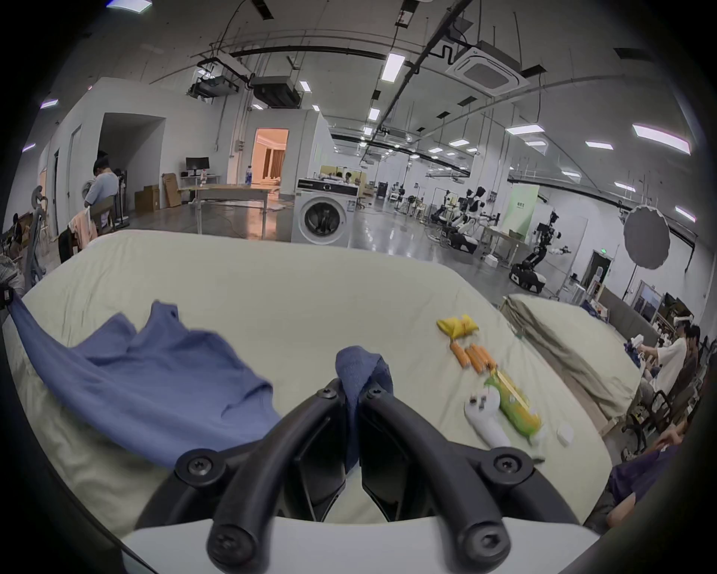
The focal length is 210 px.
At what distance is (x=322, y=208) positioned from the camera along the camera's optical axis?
197.7 centimetres

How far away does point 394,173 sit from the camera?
7.003 m

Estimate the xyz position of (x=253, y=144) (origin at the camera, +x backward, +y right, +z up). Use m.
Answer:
(-5.158, -3.315, 4.505)

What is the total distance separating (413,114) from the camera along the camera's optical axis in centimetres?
654.0

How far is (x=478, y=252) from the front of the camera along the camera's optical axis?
4912 mm

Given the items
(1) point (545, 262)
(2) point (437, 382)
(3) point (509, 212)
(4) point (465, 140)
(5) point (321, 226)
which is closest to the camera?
(2) point (437, 382)

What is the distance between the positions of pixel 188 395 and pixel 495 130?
8088mm

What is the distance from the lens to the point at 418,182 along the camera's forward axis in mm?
6974

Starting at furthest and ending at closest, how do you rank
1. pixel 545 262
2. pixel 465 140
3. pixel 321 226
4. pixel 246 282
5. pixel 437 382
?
pixel 465 140 > pixel 545 262 > pixel 321 226 > pixel 246 282 > pixel 437 382

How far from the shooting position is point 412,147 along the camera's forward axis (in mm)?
6909

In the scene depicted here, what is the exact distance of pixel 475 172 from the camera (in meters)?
5.505

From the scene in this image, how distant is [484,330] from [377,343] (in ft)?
1.192

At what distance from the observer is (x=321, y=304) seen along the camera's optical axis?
529 millimetres

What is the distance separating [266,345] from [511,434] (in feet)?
1.617

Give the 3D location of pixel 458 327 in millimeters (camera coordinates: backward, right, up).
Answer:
(-498, 254, -103)

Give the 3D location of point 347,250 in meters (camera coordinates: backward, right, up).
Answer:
(-0.939, -0.052, 0.164)

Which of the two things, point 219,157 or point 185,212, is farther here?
point 219,157

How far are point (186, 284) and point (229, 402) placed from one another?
1.317 feet

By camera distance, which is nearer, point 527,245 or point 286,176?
point 527,245

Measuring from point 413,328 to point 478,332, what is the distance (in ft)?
0.716

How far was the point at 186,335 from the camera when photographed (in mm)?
302

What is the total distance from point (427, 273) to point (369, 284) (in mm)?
332

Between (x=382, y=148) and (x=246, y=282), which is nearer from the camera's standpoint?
(x=246, y=282)
